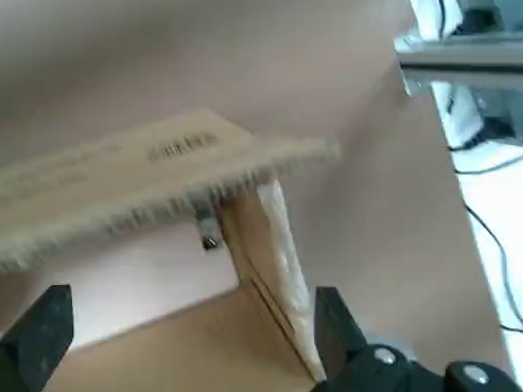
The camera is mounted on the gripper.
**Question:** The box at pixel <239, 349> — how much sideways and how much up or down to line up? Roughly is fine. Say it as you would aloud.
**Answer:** Right: twenty-five millimetres; down: one hundred sixty-four millimetres.

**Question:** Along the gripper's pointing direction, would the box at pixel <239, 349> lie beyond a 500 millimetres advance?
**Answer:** No.

